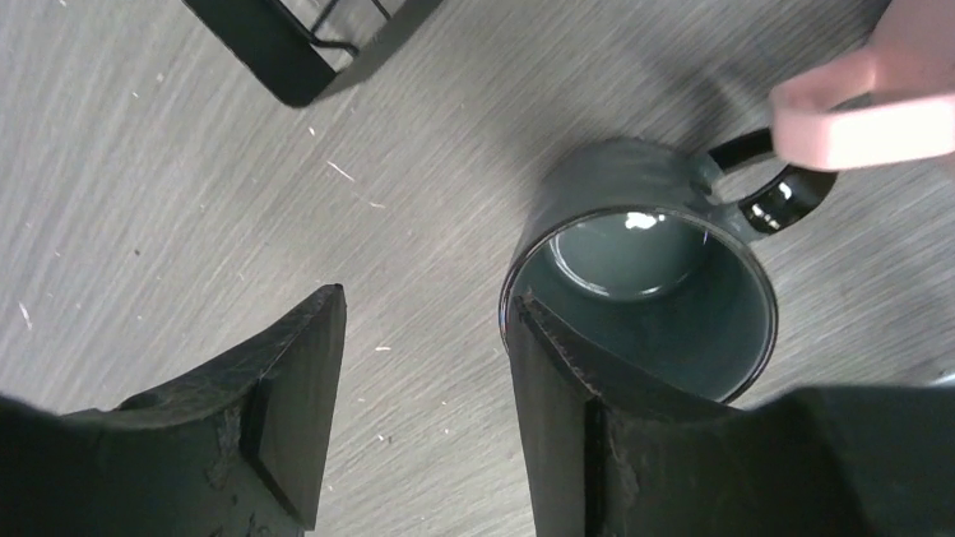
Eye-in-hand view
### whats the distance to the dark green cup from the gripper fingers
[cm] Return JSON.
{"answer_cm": 15.4}

